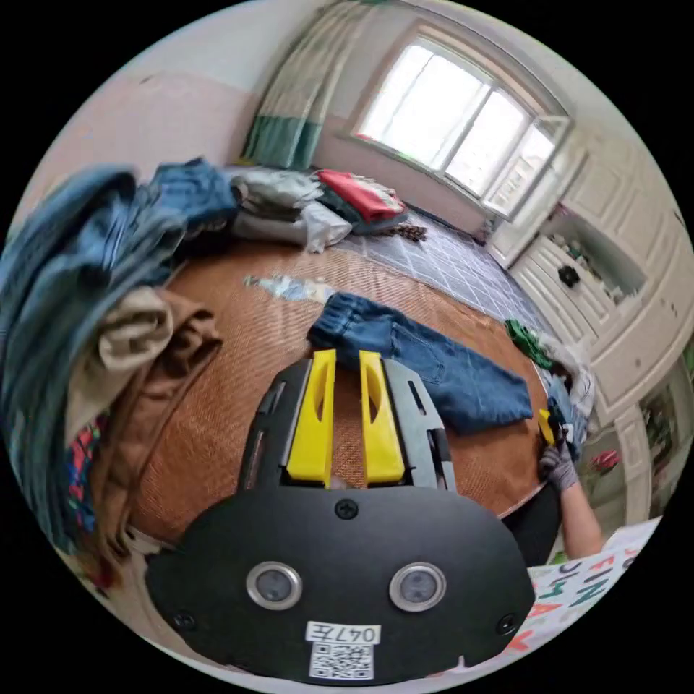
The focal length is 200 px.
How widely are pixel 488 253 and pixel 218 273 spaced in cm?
275.2

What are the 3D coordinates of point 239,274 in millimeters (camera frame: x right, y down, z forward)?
(-238, -170, 389)

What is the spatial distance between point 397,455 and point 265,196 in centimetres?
61.0

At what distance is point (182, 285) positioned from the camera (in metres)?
0.318

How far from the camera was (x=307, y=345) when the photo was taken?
353 millimetres

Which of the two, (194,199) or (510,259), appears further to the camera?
(510,259)

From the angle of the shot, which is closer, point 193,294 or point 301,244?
point 193,294

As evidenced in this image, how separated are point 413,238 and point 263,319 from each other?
3.494 feet

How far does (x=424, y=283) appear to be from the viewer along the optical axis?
0.735m

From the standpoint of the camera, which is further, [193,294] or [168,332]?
[193,294]

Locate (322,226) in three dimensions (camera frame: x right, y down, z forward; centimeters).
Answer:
(-8.1, -39.2, 56.4)

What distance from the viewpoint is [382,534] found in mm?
40

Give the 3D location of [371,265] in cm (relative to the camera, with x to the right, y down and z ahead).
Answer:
(7.6, -28.5, 63.3)

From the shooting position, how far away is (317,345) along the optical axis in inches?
13.16

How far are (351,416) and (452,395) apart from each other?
21.7 centimetres

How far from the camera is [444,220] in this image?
6.538 feet

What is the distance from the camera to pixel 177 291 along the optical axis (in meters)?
0.305

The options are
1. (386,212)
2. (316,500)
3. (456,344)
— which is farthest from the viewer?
(386,212)

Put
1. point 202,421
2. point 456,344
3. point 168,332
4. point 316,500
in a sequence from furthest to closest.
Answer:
point 456,344 → point 202,421 → point 168,332 → point 316,500

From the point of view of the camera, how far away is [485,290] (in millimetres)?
1105

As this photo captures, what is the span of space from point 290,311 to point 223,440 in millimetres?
263

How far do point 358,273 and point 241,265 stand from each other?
1.054 ft

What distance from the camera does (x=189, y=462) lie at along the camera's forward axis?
0.592ft
